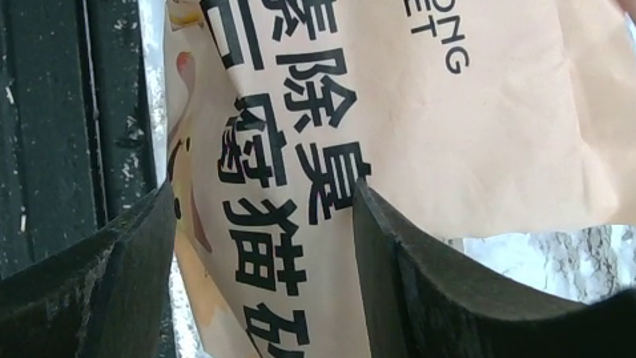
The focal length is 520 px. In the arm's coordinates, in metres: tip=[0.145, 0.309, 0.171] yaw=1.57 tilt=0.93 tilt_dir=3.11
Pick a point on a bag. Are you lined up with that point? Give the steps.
Bag: at (370, 8)
Where the gripper would land, going straight down: (262, 200)
Offset right in the picture: about 0.031 m
Offset up in the picture: about 0.054 m
Picture right, in the arm's axes = (cos(yaw), sin(yaw)) = (cos(1.57), sin(1.57)) = (0.001, 1.000)
Picture up, in the arm's axes = (-sin(yaw), cos(yaw)) = (-1.000, 0.001)
Move = offset right * picture right + offset up * picture up = 0.031 * (0.001, 1.000) + 0.054 * (-1.000, 0.001) = (-0.054, 0.031) m
Target = tip + move = (0.145, 0.309) + (-0.054, 0.031) = (0.091, 0.340) m
Length of the move = sqrt((-0.054)^2 + 0.031^2) = 0.062 m
Lined up (within 0.02 m)? 0.062 >= 0.02, so no
